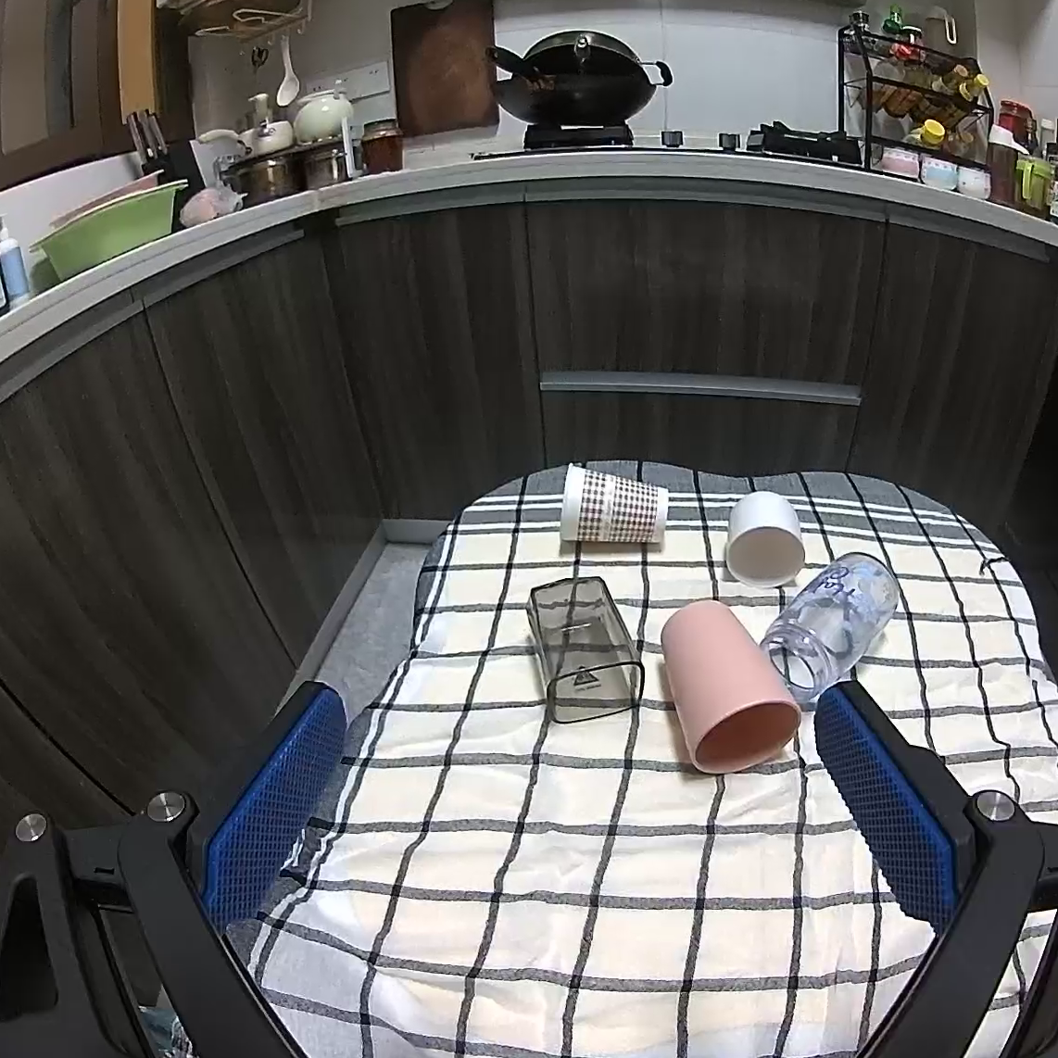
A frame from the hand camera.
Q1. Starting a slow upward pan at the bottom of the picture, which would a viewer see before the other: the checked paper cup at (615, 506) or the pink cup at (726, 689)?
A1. The pink cup.

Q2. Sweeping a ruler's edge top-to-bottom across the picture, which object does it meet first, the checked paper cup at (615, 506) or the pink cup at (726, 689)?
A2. The checked paper cup.

